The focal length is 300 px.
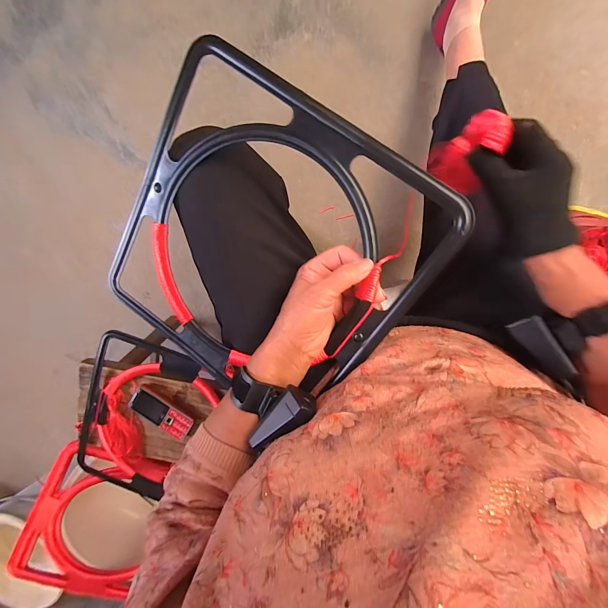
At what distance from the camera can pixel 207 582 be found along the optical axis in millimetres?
202

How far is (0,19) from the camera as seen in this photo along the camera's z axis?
32.53 inches

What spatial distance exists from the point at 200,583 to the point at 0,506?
113.6 centimetres

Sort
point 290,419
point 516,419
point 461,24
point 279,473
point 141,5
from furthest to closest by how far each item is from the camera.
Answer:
point 141,5
point 461,24
point 290,419
point 279,473
point 516,419

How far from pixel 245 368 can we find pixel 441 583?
8.93 inches

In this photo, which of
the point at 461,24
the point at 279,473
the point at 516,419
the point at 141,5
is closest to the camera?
the point at 516,419

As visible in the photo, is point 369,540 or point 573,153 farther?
point 573,153

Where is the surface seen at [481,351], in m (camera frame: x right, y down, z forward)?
(0.174, 0.046, 0.294)

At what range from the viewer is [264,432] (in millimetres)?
290

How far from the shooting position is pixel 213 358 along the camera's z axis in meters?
0.403

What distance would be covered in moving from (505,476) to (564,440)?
48 mm

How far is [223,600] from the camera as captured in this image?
0.192 metres

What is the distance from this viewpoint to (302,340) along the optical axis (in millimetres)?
301

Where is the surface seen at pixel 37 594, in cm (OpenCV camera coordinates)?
(-70.9, 77.4, 83.3)

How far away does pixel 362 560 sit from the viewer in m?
0.170

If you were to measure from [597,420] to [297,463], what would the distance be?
0.208 m

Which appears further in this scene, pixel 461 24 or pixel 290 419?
pixel 461 24

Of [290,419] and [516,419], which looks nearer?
[516,419]

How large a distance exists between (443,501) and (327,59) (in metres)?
0.925

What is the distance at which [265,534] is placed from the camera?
0.204m

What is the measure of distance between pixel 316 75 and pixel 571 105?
2.006 ft

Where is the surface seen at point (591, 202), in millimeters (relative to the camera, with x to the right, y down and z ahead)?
(697, -246, 714)

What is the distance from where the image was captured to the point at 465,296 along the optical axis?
0.367 m
